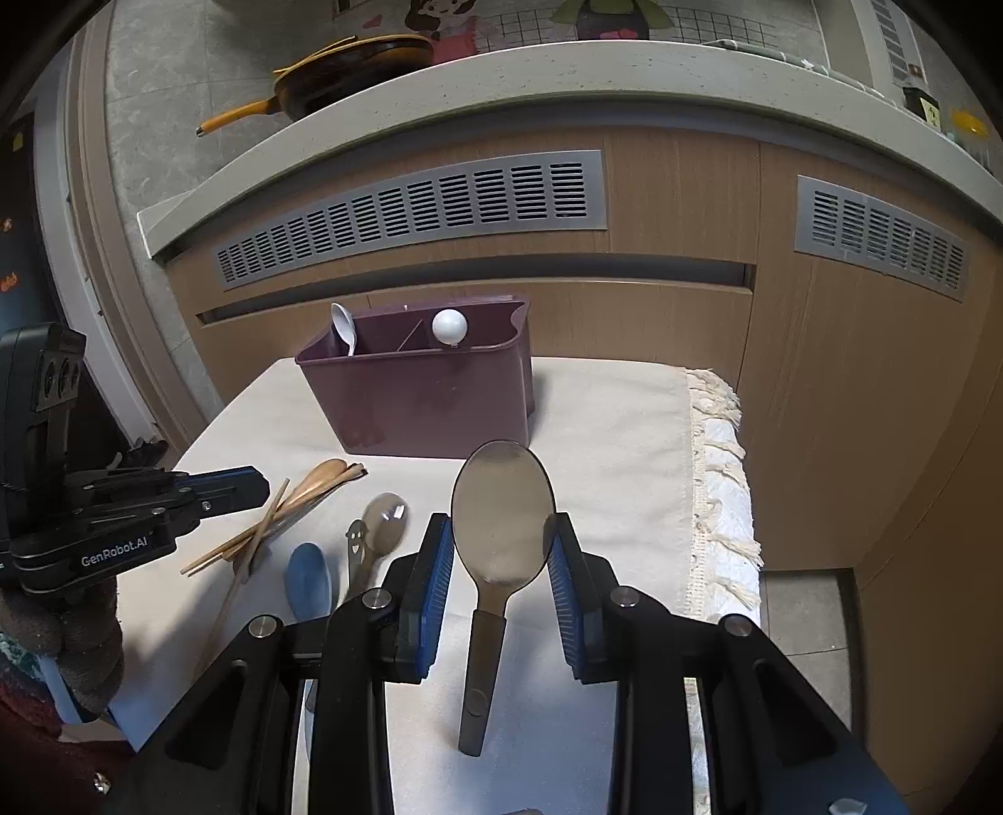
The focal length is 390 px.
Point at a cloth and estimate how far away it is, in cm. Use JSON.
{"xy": [611, 437], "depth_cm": 31.4}
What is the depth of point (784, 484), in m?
0.438
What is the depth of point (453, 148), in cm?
30.8
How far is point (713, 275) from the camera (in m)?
0.325
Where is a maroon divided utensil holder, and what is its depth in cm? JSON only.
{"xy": [409, 394], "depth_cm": 28.5}
